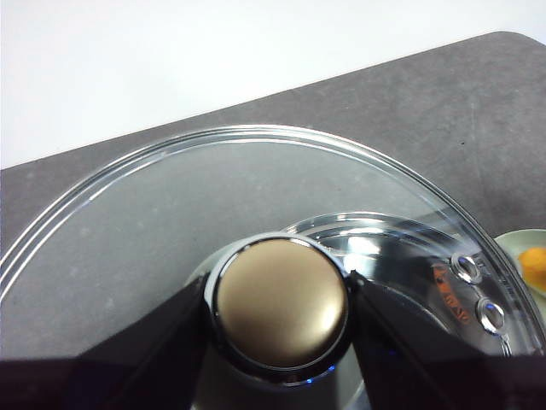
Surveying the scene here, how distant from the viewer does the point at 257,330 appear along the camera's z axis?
100 mm

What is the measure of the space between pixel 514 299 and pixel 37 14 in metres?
0.664

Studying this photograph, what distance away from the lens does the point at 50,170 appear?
67.6 cm

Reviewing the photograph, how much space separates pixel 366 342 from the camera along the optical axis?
0.105 meters

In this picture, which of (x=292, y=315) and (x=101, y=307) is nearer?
(x=292, y=315)

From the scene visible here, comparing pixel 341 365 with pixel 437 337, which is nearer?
pixel 437 337

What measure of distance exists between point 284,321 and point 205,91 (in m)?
0.692

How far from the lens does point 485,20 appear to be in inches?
34.84

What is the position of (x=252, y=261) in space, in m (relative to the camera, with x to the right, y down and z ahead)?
(-0.008, 0.016, 0.110)

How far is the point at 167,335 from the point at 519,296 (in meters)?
0.149

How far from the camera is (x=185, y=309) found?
0.332ft

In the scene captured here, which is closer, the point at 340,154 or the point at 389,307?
the point at 389,307

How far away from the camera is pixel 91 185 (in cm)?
17.6

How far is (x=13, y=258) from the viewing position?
0.161 m

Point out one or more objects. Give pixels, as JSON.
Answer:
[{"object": "glass lid", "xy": [128, 221]}]

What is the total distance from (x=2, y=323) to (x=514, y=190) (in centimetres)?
71.1

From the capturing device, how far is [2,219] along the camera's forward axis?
1.977 ft

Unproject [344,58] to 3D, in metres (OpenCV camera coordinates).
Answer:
(0.135, -0.307, 0.811)
